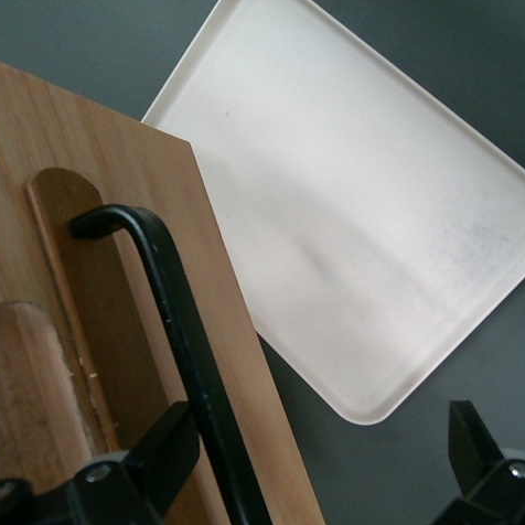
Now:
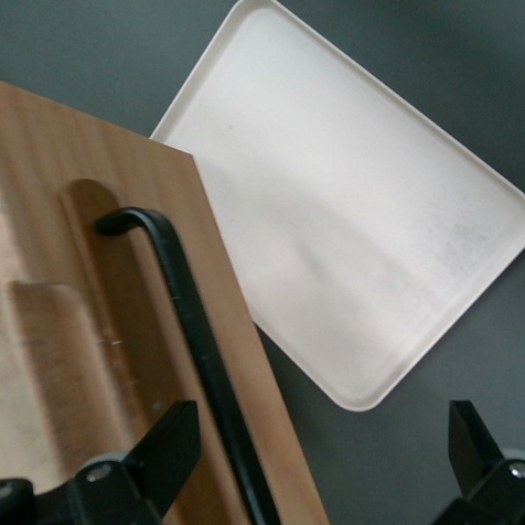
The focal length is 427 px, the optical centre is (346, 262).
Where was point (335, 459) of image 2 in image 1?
[339, 475]
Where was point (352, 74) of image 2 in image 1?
[362, 57]
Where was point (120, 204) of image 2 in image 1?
[102, 200]
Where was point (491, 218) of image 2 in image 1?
[514, 218]
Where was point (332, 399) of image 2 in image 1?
[336, 412]
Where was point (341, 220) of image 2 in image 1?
[348, 217]
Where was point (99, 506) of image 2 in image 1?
on the gripper
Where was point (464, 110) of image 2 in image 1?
[486, 98]
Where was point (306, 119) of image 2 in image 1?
[310, 106]
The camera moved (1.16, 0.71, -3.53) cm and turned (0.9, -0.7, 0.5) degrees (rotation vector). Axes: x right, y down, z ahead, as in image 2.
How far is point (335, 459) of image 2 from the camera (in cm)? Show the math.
In image 1: (339, 475)
Lens distortion: small
Corrected for the turn = (339, 475) rotated by (-0.9, 0.7, -0.5) degrees = (346, 483)
Shift in y = 483 − 459 = 24 px
Pixels from centre = 483 − 262 = 221 px
Depth = (focal length × move down − pixels from centre × move ahead) / shift = (427 × 0.71 − 221 × (-3.53)) / 24 = (303.17 − (-780.13)) / 24 = 1083.3 / 24 = 45.1 cm
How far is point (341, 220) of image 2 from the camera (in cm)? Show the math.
In image 1: (348, 217)
Lens distortion: small
Corrected for the turn = (348, 217) rotated by (-0.9, 0.7, -0.5) degrees = (353, 224)
Shift in x = 353 − 341 = 12 px
Pixels from centre = 353 − 346 = 7 px
Depth = (focal length × move right − pixels from centre × move ahead) / shift = (427 × 1.16 − 7 × (-3.53)) / 12 = (495.32 − (-24.71)) / 12 = 520.03 / 12 = 43.3 cm
